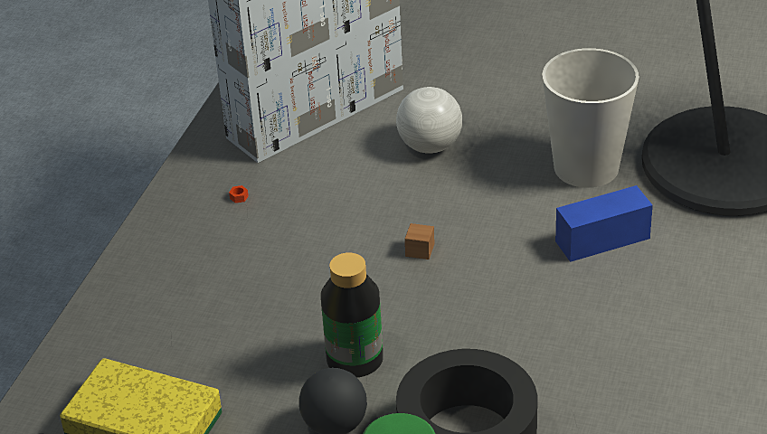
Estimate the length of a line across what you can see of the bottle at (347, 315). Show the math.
True size ≈ 4.9 cm
Endpoints: (322, 317), (379, 313)
Size in the image = √((379 - 322)² + (317 - 313)²) = 57 px
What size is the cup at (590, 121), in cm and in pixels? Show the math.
True size ≈ 13.6 cm
Endpoints: (590, 48), (590, 187)
Size in the image = 187 - 48 = 139 px
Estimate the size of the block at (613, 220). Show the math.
True size ≈ 9.3 cm
Endpoints: (555, 237), (651, 209)
Size in the image = √((651 - 555)² + (237 - 209)²) = 100 px
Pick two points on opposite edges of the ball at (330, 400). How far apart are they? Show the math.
True size ≈ 5.6 cm
Endpoints: (298, 400), (366, 400)
Size in the image = 366 - 298 = 68 px
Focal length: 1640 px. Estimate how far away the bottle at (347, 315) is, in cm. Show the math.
Depth = focal length · true size / size in the image = 1640 · 4.9 / 57 = 141.0 cm
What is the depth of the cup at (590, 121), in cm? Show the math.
Depth = focal length · true size / size in the image = 1640 · 13.6 / 139 = 160.5 cm
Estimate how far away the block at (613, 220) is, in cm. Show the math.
Depth = focal length · true size / size in the image = 1640 · 9.3 / 100 = 152.5 cm
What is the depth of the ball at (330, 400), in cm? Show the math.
Depth = focal length · true size / size in the image = 1640 · 5.6 / 68 = 135.1 cm
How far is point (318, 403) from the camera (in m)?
1.335
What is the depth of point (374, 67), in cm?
170.5
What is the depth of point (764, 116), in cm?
165.6
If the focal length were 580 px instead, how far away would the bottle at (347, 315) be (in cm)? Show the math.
Depth = focal length · true size / size in the image = 580 · 4.9 / 57 = 49.9 cm
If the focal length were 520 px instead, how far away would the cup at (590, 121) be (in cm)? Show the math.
Depth = focal length · true size / size in the image = 520 · 13.6 / 139 = 50.9 cm
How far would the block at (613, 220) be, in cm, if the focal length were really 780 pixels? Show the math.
Depth = focal length · true size / size in the image = 780 · 9.3 / 100 = 72.5 cm
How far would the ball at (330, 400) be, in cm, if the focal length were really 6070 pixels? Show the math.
Depth = focal length · true size / size in the image = 6070 · 5.6 / 68 = 499.9 cm
